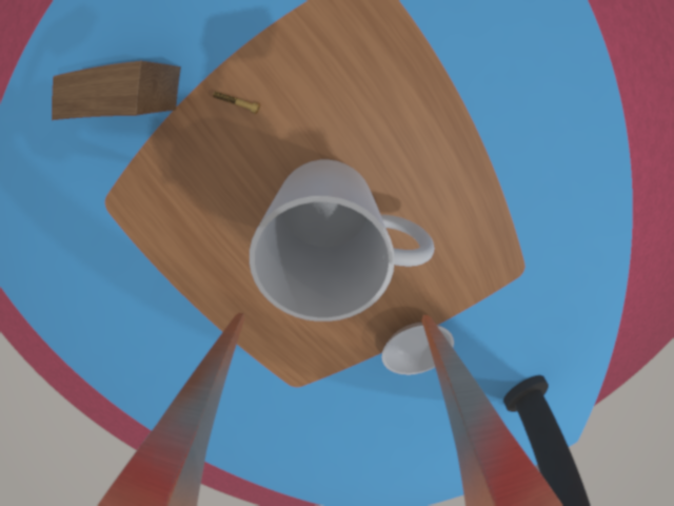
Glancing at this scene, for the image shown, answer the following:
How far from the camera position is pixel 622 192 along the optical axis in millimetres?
226

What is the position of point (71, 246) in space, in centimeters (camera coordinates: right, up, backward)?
(-33.3, 0.9, -25.1)

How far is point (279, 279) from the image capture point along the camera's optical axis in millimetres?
184

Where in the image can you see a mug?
(329,245)

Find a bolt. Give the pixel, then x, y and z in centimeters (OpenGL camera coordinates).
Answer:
(238,101), at (-7.4, 11.4, -18.8)

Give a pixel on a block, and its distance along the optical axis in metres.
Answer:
(116, 91), 0.132 metres

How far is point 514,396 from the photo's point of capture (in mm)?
382

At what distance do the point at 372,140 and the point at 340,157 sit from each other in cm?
2.8

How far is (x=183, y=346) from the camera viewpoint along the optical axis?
326mm

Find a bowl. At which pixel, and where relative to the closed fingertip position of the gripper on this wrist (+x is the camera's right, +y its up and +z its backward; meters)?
[411, 350], offset (0.090, -0.088, -0.200)

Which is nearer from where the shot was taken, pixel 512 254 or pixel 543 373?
pixel 512 254

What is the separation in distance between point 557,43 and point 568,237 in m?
0.211

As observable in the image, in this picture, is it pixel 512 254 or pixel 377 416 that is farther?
pixel 377 416

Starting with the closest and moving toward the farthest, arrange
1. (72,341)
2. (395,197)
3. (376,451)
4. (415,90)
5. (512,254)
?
1. (415,90)
2. (395,197)
3. (512,254)
4. (72,341)
5. (376,451)

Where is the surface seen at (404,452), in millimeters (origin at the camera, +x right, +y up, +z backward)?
(145, -426, -500)

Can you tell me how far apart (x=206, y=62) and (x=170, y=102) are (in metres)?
0.043

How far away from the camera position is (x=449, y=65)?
18.2cm

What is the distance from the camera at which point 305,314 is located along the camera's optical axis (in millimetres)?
173

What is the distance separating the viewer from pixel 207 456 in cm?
53.4

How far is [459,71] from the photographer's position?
0.183m
